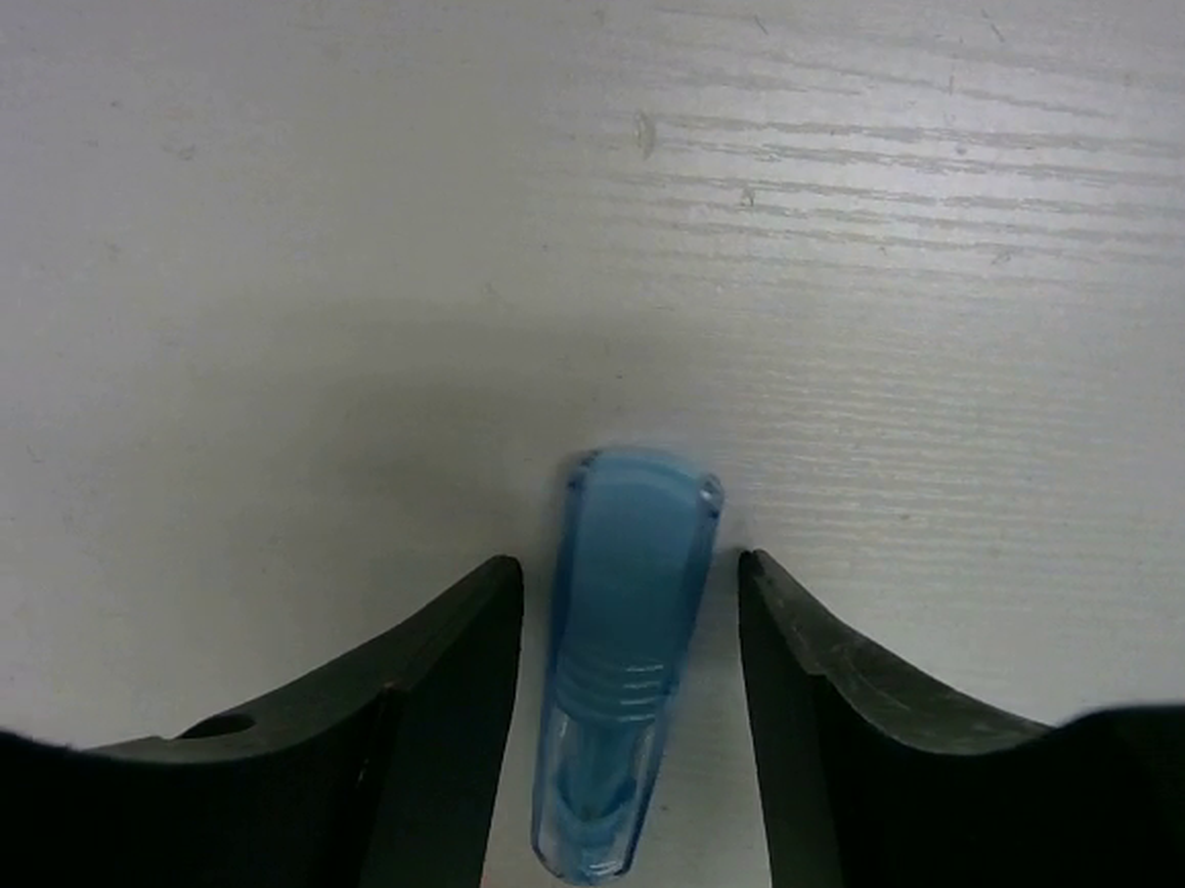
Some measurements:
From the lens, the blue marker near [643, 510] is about 14 cm away.
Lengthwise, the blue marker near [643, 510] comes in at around 8 cm.
